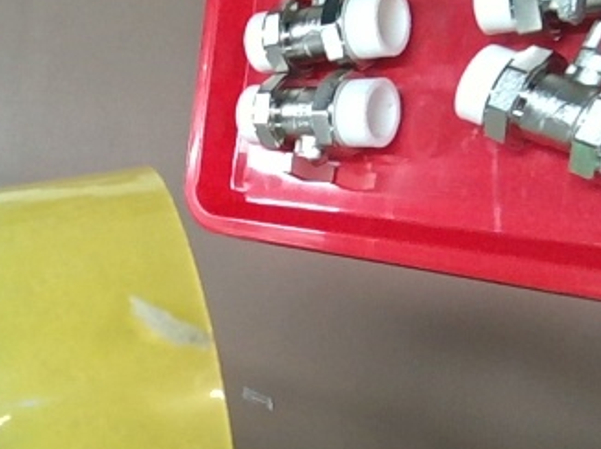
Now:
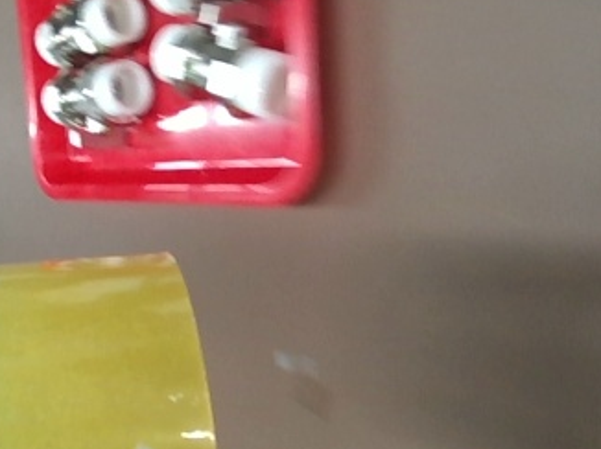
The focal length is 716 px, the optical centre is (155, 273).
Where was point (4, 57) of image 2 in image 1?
[149, 52]
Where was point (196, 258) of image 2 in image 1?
[416, 341]
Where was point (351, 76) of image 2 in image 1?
out of view
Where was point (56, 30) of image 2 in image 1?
[284, 25]
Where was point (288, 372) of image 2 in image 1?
out of view
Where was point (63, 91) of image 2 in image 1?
[276, 101]
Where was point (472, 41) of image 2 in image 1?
out of view
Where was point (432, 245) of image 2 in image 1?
out of view
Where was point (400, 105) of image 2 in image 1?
out of view
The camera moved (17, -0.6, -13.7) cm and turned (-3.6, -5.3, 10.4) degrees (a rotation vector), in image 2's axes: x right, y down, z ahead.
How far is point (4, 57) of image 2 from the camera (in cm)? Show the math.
Match in image 1: (149, 52)
Lens distortion: small
Without the rotation = (149, 52) rotated by (3.6, 5.3, -10.4) degrees = (171, 0)
Disparity in x = 171 − 4 = 167 px
Pixels from centre = 171 − 155 = 16 px
Depth = (focal length × move right − pixels from centre × move ahead) ÷ disparity = (716 × 17 − 16 × (-13.7)) ÷ 167 = (12172 − (-219.2)) ÷ 167 = 12391.2 ÷ 167 = 74.2 cm
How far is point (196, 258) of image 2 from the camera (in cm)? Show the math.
Match in image 1: (416, 341)
Lens distortion: small
Without the rotation = (416, 341) rotated by (3.6, 5.3, -10.4) degrees = (497, 242)
Disparity in x = 497 − 196 = 301 px
Pixels from centre = 497 − 155 = 342 px
Depth = (focal length × move right − pixels from centre × move ahead) ÷ disparity = (716 × 17 − 342 × (-13.7)) ÷ 301 = (12172 − (-4685.4)) ÷ 301 = 16857.4 ÷ 301 = 56.0 cm
